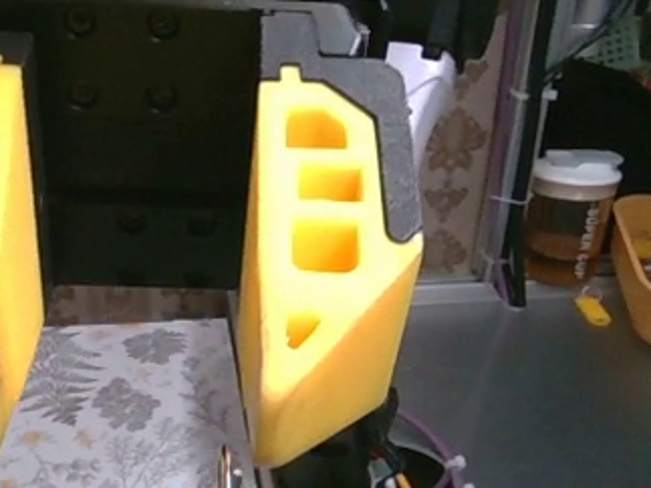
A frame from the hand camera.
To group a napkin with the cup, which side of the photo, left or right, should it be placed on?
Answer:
right
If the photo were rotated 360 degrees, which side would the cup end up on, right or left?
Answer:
right
